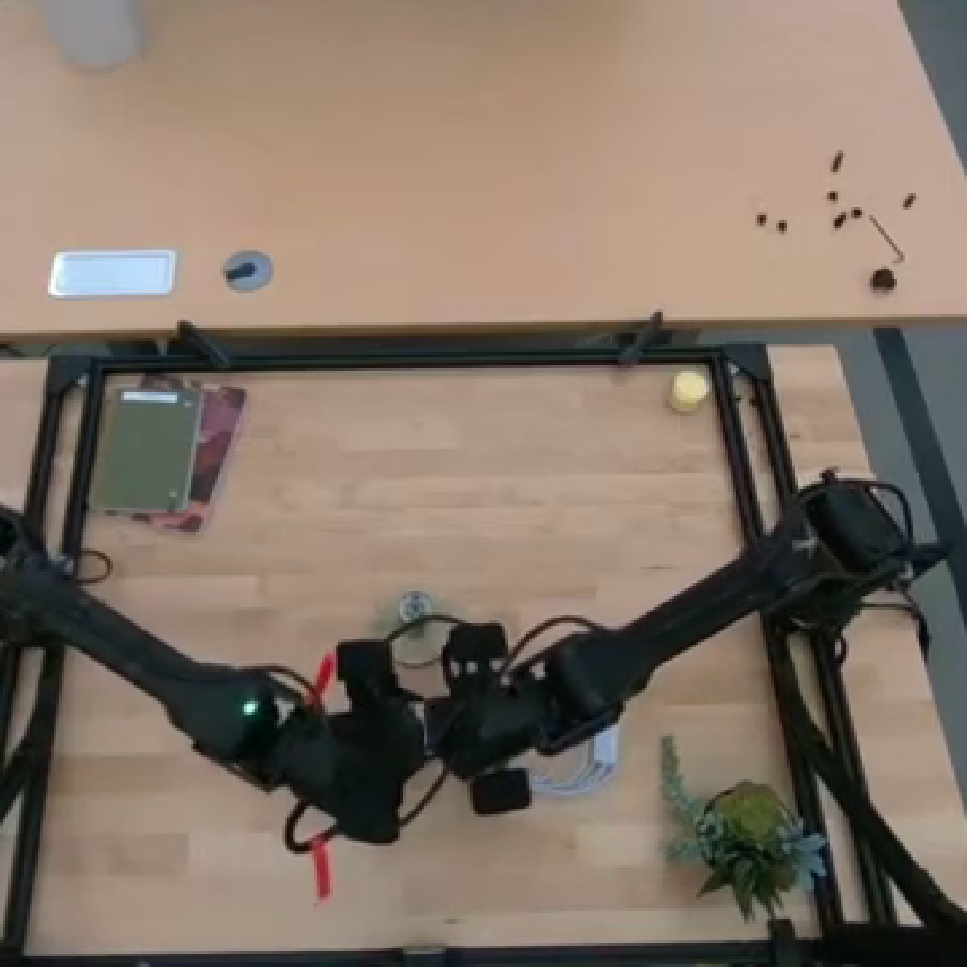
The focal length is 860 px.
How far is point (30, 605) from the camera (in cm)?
63.3
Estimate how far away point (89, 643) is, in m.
0.65
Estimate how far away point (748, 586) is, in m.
0.66
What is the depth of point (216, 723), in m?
0.67
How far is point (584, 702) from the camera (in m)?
0.71
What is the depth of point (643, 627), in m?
0.70
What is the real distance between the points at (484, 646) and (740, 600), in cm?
28.7
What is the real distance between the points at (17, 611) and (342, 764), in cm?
26.9
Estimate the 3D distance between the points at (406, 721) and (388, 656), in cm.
7.9
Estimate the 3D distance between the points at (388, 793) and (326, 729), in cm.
10.1
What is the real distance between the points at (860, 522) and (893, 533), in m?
0.02
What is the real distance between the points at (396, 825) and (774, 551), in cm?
41.3
